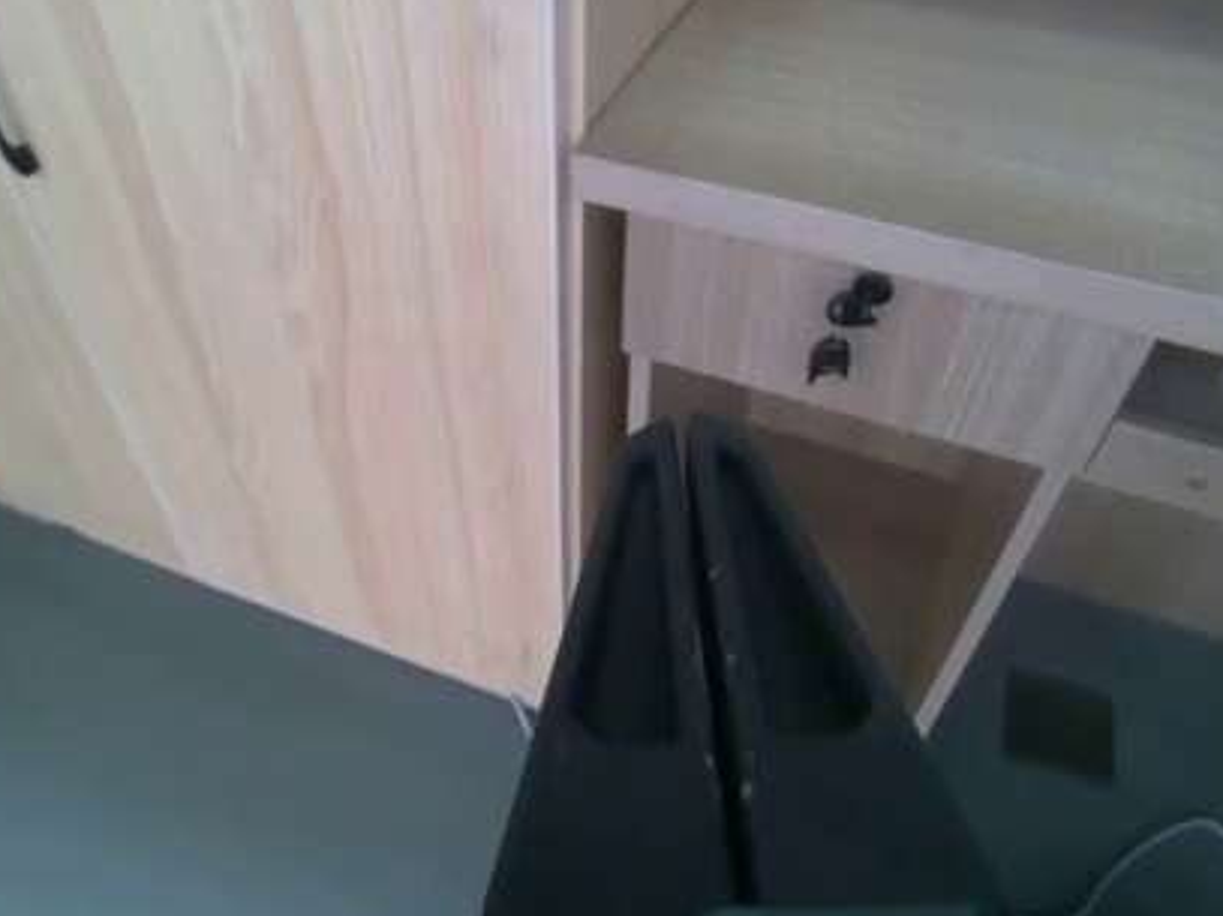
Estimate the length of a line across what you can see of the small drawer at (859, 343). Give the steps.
True size ~ 26.8 cm
Edge pixels: (627, 285), (1096, 402)
Size in the image = sqrt((1096 - 627)**2 + (402 - 285)**2) = 483 px
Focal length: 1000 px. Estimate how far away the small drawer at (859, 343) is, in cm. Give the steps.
Distance from the camera = focal length * true size / size in the image = 1000 * 26.8 / 483 = 55.5 cm
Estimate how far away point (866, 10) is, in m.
0.647
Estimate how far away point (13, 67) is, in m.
0.617
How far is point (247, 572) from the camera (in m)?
1.007
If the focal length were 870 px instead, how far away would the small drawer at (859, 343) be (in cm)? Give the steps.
Distance from the camera = focal length * true size / size in the image = 870 * 26.8 / 483 = 48.3 cm
